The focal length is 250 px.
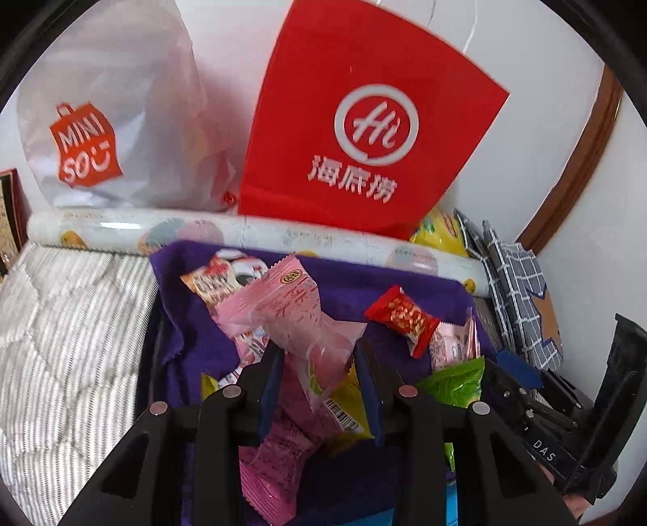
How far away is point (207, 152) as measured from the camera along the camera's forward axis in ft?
0.70

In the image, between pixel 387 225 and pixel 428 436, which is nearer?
pixel 428 436

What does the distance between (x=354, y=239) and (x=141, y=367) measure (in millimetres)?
216

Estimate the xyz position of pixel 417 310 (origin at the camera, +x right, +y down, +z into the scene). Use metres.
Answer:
(0.097, 0.028, 0.230)

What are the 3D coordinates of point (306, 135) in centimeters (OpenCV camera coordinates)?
(-1.2, -13.6, 20.3)

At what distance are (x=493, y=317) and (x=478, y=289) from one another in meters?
0.07

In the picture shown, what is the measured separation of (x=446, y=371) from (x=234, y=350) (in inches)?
6.96

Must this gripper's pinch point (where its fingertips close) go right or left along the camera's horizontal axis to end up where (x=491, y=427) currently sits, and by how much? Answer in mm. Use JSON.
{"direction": "right", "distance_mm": 50}

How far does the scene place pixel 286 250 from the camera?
21.8cm

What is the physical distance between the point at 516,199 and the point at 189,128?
63.3 cm

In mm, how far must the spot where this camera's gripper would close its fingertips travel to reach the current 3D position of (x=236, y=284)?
64

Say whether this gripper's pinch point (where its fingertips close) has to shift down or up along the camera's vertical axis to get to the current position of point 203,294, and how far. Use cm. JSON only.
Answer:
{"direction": "up", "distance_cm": 2.7}

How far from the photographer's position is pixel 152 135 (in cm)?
14.4

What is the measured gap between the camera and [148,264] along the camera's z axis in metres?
0.20

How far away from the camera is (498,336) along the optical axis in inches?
12.35

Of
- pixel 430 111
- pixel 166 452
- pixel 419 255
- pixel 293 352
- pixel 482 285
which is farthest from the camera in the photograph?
pixel 482 285

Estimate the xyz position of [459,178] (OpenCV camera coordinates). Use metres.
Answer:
(0.262, -0.192, 0.382)

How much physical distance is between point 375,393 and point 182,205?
24.2 centimetres

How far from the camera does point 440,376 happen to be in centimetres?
18.4

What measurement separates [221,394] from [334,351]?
5.0 cm

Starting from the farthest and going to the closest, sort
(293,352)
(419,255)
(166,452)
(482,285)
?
1. (482,285)
2. (419,255)
3. (293,352)
4. (166,452)

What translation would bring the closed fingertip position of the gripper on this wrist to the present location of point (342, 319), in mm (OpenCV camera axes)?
(22, 1, 99)

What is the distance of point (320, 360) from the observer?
0.10 metres

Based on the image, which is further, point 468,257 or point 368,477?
point 468,257

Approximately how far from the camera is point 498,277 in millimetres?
320

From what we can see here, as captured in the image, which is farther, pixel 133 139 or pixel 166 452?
pixel 133 139

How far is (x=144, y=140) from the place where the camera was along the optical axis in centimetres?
14.1
